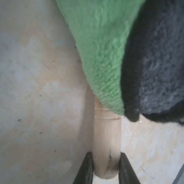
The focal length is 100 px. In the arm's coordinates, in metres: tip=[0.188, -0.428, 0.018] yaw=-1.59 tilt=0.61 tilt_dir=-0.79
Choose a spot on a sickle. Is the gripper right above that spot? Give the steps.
Sickle: at (106, 140)
Going straight down, the gripper lands at: (102, 155)
Offset right in the picture ~ -0.005 m, after correcting for the viewing angle (in raw pixels, the point is right of the landing spot)
Offset up in the picture ~ 0.022 m
Picture right, in the arm's axes = (cos(yaw), sin(yaw)) = (cos(-1.59), sin(-1.59)) = (-0.019, -1.000)
Picture up, in the arm's axes = (-sin(yaw), cos(yaw)) = (1.000, -0.019)
Move = offset right * picture right + offset up * picture up = -0.005 * (-0.019, -1.000) + 0.022 * (1.000, -0.019) = (0.022, 0.005) m
Goal = tip + move = (0.188, -0.428) + (0.022, 0.005) = (0.210, -0.423) m
Distance to move = sqrt(0.022**2 + 0.005**2) = 0.023 m
Lined up (within 0.02 m)? 0.023 >= 0.02, so no
